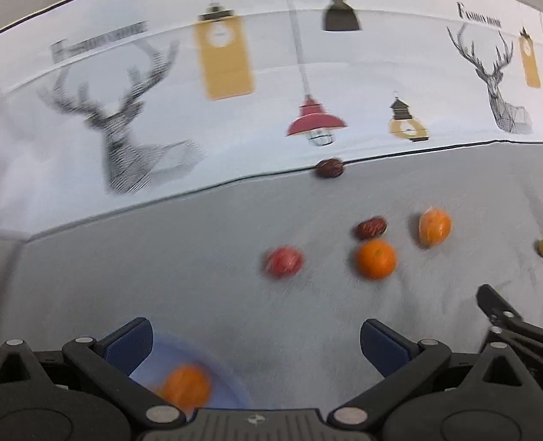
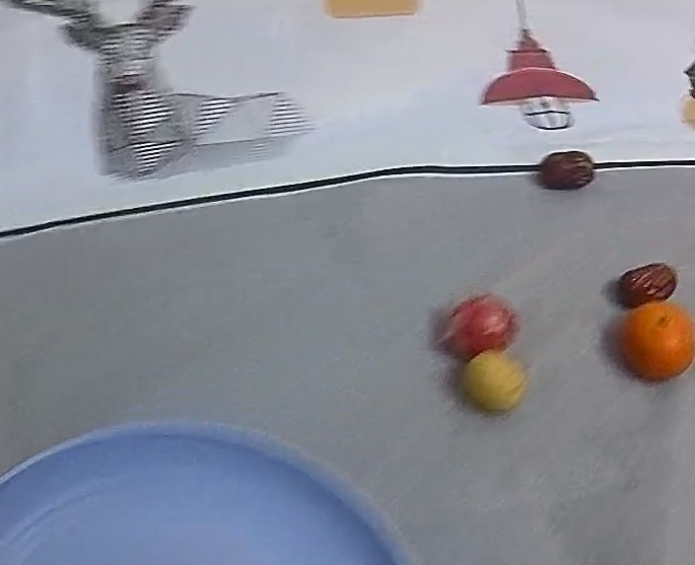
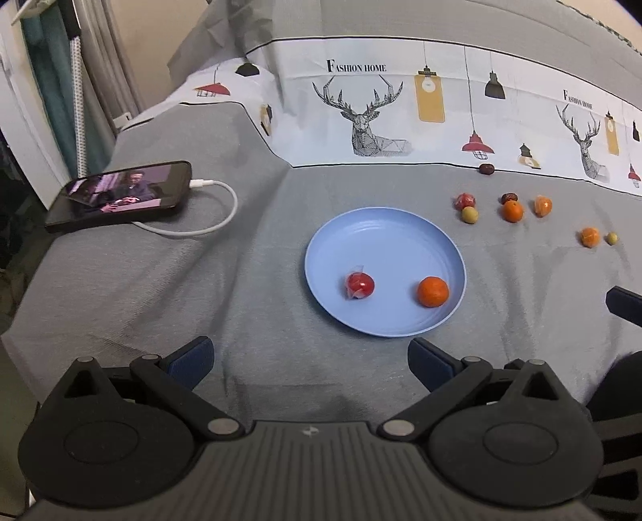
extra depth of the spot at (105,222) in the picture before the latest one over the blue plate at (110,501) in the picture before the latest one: 12.2 cm
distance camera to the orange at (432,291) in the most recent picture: 31.7 cm
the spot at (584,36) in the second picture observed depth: 47.9 cm
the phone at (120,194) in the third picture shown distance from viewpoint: 23.4 cm
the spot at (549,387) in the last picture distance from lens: 6.6 cm
